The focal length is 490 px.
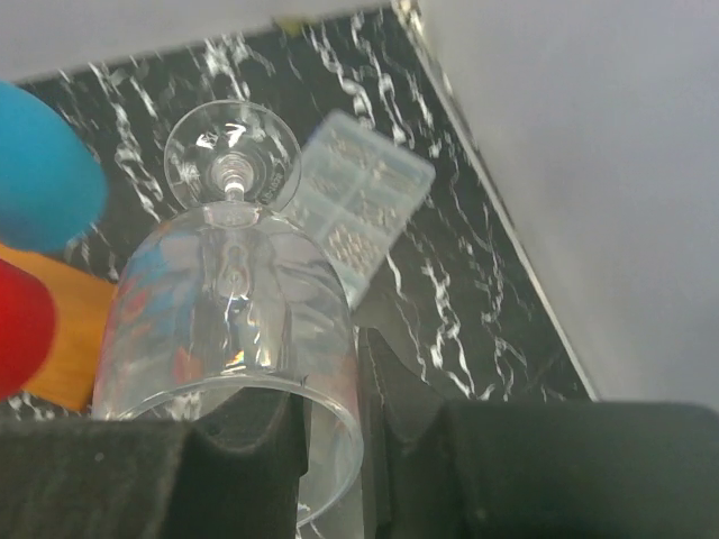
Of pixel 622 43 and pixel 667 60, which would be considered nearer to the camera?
pixel 667 60

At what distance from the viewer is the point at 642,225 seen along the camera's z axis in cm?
43.2

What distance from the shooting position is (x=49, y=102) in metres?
0.55

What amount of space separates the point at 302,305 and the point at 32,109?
23.8 centimetres

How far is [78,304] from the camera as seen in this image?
0.46m

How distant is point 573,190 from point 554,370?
0.19 m

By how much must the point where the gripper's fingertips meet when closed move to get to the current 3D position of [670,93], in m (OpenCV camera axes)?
(0.240, -0.152, 0.222)

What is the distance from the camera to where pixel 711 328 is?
0.40 meters

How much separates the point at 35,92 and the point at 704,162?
0.67 metres

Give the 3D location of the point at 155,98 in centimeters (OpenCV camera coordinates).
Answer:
(-24.2, -20.2, 56.7)

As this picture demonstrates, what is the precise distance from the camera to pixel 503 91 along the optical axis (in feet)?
1.83

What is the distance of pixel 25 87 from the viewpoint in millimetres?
548

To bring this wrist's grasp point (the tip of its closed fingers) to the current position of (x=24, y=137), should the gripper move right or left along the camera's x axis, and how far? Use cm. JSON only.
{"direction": "left", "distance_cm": 17.5}

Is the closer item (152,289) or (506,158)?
(152,289)

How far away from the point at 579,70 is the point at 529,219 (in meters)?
0.18

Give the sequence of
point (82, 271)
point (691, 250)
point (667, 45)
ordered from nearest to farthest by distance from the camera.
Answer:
point (667, 45)
point (691, 250)
point (82, 271)

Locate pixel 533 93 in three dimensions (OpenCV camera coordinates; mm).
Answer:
(180, -183, 513)

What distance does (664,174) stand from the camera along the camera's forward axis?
39.5cm

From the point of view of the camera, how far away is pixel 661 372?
462 mm

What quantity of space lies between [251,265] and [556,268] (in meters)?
0.50

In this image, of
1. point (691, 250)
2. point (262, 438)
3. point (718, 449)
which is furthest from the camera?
point (691, 250)

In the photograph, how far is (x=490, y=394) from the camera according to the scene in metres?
0.51

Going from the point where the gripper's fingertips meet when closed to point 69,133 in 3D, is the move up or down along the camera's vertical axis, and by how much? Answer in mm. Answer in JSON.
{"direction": "up", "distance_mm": 103}

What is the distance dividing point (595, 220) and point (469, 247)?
13.6 centimetres

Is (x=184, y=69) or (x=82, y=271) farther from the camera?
(x=184, y=69)

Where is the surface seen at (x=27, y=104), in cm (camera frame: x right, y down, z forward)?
(-18.3, -9.1, 26.1)

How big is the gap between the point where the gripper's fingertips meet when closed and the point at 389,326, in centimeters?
37.5
